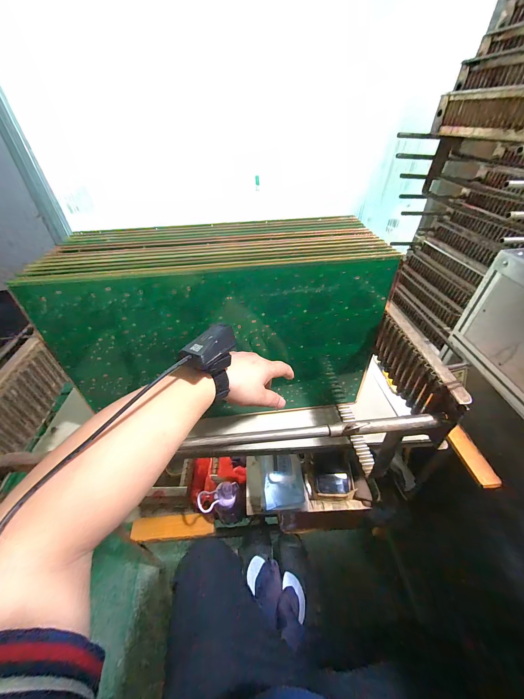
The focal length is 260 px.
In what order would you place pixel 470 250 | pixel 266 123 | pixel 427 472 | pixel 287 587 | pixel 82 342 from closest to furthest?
pixel 82 342, pixel 427 472, pixel 470 250, pixel 287 587, pixel 266 123

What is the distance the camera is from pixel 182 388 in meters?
0.270

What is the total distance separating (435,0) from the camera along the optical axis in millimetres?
1113

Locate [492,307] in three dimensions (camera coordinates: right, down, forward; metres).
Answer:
(0.417, -0.077, 0.483)

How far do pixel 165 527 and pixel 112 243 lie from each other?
0.828 metres

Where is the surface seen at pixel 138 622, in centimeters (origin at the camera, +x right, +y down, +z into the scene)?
(-43.2, 95.2, 89.2)

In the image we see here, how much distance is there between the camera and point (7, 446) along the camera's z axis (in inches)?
11.70

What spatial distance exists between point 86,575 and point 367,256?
43.6 centimetres

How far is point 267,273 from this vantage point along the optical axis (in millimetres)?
346

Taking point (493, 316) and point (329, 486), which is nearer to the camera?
point (493, 316)

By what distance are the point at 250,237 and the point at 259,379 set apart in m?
0.237

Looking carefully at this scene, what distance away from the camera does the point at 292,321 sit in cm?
39.7

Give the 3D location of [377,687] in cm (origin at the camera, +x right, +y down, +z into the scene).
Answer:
(20.5, 60.2, 46.3)

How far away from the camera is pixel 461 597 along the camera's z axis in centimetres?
58.3

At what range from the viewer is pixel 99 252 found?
1.282ft

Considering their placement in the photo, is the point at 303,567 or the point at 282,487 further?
the point at 303,567

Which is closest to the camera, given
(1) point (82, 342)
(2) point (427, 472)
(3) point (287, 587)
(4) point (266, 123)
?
(1) point (82, 342)

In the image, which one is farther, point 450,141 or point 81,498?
point 450,141

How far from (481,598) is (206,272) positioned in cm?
84.3

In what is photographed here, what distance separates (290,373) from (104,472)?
27.6 centimetres

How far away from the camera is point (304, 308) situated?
381 millimetres

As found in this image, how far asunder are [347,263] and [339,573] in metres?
1.177

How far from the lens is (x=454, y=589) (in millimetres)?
599
